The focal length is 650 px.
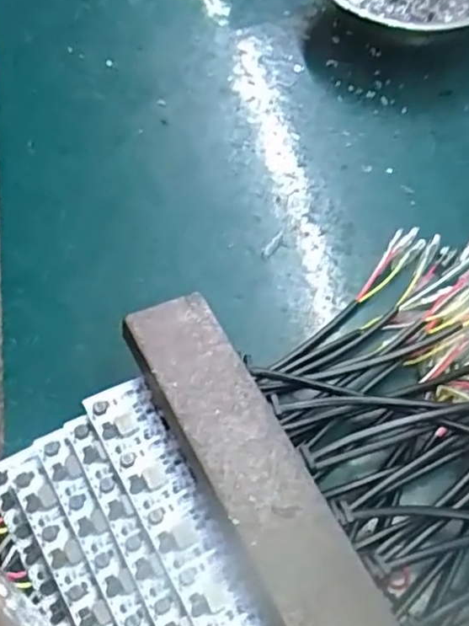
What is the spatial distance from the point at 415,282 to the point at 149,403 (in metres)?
0.152

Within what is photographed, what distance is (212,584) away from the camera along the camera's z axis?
0.746 ft

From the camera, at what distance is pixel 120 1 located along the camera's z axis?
44.4 centimetres

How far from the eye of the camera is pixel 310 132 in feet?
1.276

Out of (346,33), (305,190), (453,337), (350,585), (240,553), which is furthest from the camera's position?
(346,33)

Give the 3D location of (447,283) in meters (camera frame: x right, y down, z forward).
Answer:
(0.107, -0.015, 0.320)

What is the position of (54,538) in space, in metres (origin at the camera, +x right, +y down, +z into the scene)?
(-0.069, 0.086, 0.249)

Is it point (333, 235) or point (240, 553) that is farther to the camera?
point (333, 235)

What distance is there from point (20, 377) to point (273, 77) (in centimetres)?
24.4

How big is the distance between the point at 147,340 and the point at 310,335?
9.2 cm

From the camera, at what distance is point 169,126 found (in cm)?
38.8

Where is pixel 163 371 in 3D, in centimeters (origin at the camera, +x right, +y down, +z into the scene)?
(-2.7, 2.2, 25.0)

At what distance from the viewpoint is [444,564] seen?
24.8 cm

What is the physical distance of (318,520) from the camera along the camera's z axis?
0.741 ft

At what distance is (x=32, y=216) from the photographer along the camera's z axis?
1.167 feet

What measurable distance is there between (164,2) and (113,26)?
39 millimetres

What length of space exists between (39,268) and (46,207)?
3.9 centimetres

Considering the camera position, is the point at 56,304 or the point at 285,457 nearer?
the point at 285,457

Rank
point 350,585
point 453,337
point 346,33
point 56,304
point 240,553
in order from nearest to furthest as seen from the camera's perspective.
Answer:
1. point 350,585
2. point 240,553
3. point 453,337
4. point 56,304
5. point 346,33

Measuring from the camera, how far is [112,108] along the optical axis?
39.4 centimetres

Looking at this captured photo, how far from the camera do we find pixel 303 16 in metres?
0.448

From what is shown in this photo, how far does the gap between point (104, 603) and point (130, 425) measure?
2.56 inches
